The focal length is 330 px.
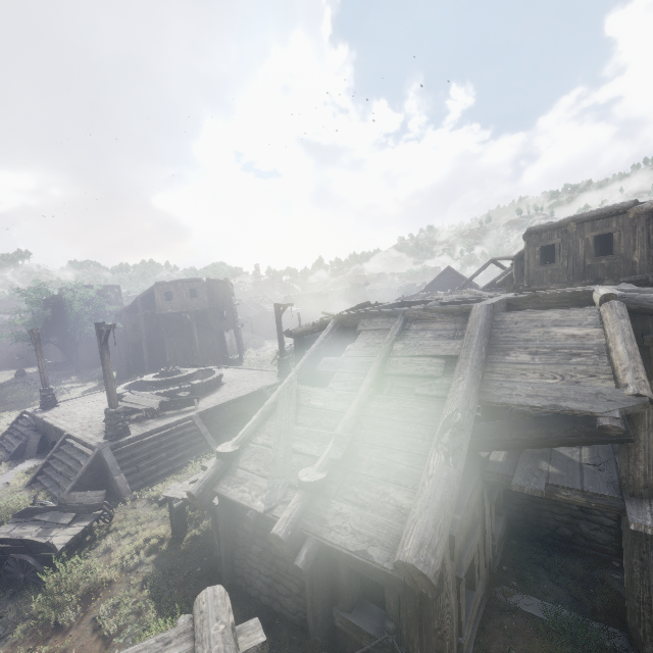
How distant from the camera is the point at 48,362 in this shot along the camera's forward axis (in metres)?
43.4

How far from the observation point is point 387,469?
5637mm

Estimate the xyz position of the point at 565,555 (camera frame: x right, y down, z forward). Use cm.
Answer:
(547, 524, 747)

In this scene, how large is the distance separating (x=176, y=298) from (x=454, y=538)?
33341mm

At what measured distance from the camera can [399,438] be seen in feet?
19.9

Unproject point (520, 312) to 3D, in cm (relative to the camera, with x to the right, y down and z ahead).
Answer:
(454, -32, 762)

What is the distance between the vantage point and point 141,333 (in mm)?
36500

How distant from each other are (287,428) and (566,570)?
21.9ft

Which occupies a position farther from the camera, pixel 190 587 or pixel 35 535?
pixel 35 535

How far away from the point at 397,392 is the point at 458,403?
5.16 feet

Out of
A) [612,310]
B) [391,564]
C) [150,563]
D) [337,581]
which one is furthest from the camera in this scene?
[150,563]

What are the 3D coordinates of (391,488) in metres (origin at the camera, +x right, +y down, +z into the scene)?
(1.06, 2.64, 5.33)

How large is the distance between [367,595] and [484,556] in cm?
258

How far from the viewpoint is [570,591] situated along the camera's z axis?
21.5 feet

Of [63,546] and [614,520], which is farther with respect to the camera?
[63,546]

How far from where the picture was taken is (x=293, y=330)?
40.8 feet

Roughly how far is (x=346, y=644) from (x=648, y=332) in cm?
832

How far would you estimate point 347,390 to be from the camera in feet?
25.6

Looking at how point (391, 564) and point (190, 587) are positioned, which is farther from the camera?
point (190, 587)

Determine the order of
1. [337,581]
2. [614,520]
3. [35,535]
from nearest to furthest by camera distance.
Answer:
1. [337,581]
2. [614,520]
3. [35,535]

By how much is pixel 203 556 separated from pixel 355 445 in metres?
5.61

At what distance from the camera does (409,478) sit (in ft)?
17.6

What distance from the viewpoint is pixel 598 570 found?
6.79m
